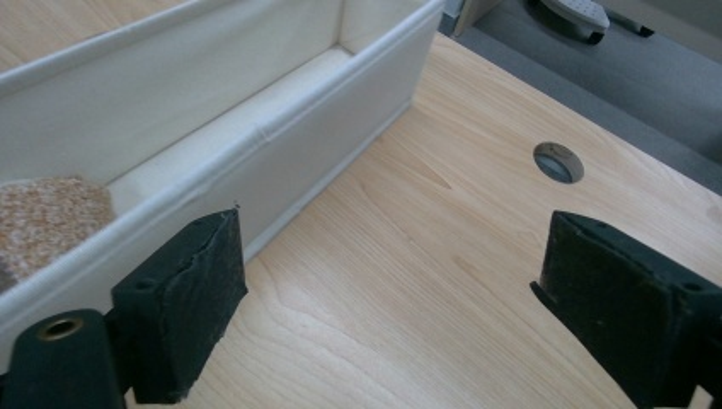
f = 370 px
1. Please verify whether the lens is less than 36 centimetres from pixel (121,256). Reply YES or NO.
YES
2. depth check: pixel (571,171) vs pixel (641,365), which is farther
pixel (571,171)
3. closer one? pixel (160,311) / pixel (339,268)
pixel (160,311)
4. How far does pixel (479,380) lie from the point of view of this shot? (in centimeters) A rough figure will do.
23
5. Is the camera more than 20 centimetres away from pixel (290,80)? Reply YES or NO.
YES
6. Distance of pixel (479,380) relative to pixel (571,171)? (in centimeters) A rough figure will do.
22
